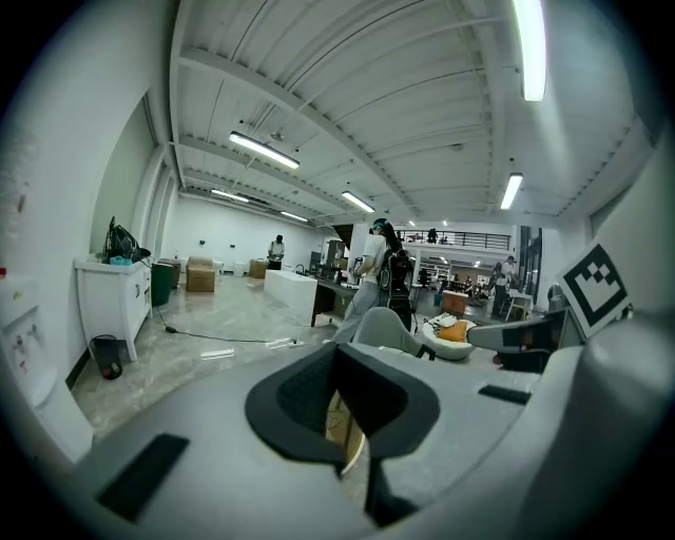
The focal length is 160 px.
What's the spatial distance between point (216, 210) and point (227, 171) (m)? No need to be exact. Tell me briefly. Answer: About 1.6m, straight-line.
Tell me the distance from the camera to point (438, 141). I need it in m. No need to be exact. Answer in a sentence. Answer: The depth is 1.6m.
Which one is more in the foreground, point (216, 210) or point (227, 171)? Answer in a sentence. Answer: Point (227, 171) is closer to the camera.
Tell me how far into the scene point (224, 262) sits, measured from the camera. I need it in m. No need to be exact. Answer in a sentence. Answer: That's 4.5m.
